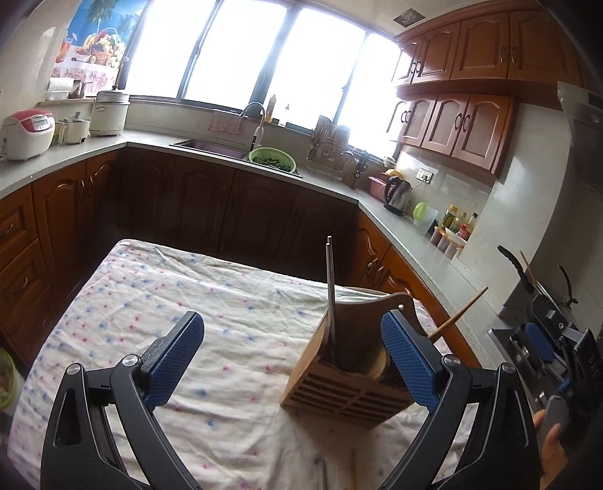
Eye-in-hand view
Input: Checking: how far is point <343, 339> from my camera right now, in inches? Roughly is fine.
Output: Approximately 10 inches.
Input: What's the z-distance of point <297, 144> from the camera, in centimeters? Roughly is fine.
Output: The depth is 163 centimeters.
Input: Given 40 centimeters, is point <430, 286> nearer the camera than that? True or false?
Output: false
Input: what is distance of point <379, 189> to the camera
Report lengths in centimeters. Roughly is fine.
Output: Maybe 155 centimeters.
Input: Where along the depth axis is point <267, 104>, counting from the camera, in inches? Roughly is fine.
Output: It's about 59 inches away.
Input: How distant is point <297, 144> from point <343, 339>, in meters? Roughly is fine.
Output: They're about 1.63 meters apart.
